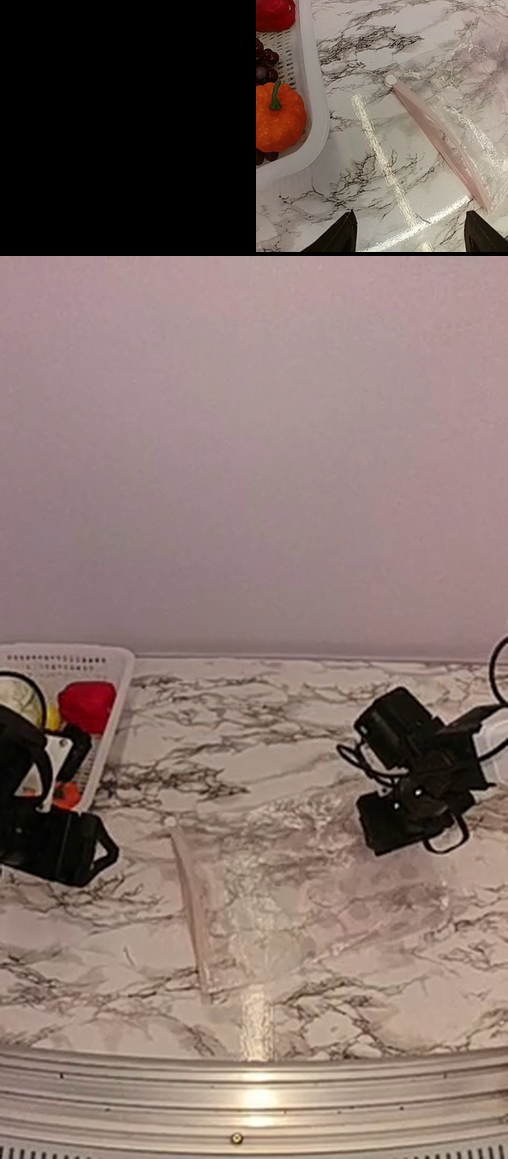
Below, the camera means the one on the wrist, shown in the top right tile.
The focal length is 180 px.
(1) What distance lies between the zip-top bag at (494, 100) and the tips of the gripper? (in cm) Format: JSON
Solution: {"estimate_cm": 27.8}
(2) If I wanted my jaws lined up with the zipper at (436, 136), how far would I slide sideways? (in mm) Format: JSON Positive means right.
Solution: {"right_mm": 39}
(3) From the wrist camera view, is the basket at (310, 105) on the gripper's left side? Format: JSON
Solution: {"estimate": true}
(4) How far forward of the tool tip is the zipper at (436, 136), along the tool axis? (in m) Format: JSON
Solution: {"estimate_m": 0.162}
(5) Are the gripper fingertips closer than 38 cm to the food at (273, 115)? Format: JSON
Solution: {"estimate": true}
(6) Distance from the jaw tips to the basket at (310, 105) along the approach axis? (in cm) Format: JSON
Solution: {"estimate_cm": 5.4}
